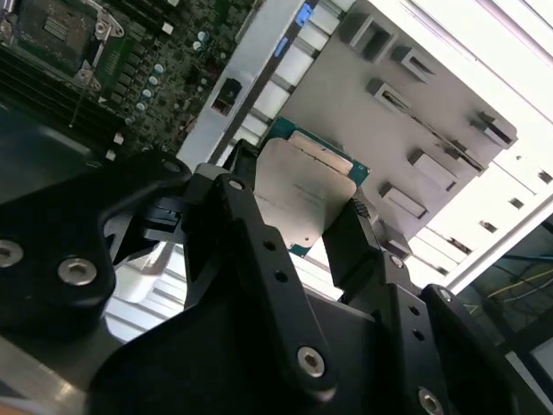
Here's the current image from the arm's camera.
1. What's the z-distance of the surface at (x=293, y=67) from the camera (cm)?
34.2 centimetres
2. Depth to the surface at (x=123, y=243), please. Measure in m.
0.099 metres
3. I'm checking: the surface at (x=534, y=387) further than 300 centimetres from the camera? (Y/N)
N
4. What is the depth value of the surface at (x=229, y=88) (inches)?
7.4 inches
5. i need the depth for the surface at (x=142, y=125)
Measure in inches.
13.8 inches
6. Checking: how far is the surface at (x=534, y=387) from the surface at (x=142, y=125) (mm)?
1504 millimetres
